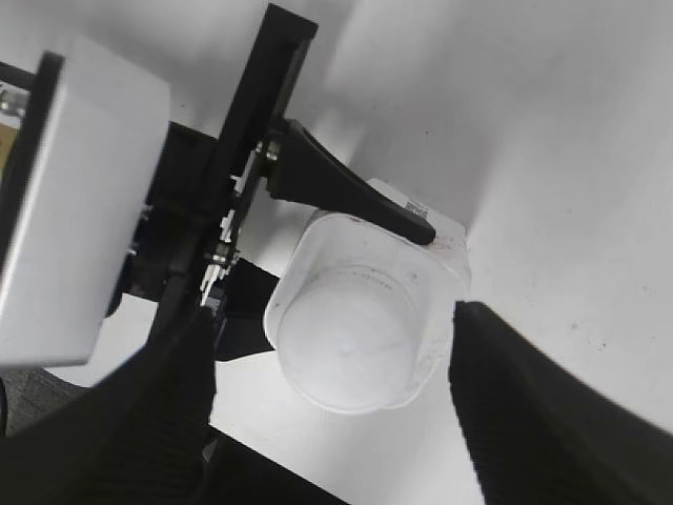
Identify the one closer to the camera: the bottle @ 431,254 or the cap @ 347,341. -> The cap
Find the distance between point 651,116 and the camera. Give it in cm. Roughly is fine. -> Roughly 22 cm
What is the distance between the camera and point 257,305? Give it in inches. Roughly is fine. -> Roughly 8 in
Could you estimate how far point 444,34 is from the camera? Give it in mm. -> Roughly 227 mm
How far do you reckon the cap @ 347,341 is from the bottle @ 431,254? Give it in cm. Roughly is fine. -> Roughly 4 cm
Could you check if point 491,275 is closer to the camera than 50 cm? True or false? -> True
